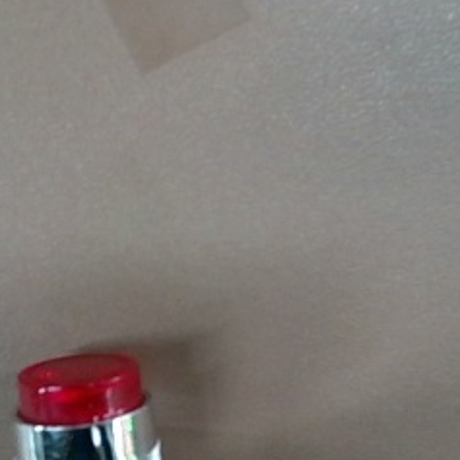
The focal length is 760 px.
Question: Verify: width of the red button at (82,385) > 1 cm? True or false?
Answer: true

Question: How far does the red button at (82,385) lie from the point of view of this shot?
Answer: 135 mm

